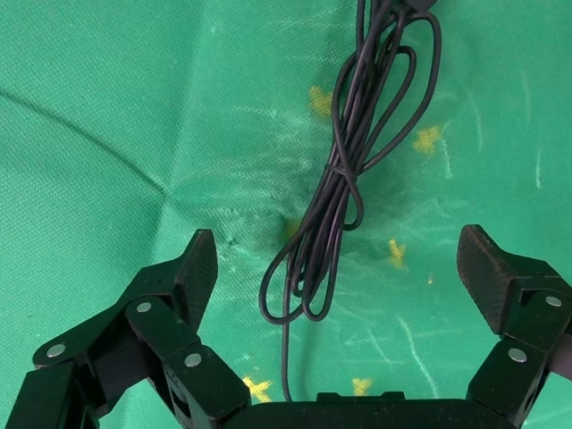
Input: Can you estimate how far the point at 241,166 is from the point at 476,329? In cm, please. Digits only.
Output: 16.5
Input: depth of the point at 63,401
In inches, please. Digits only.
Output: 3.0
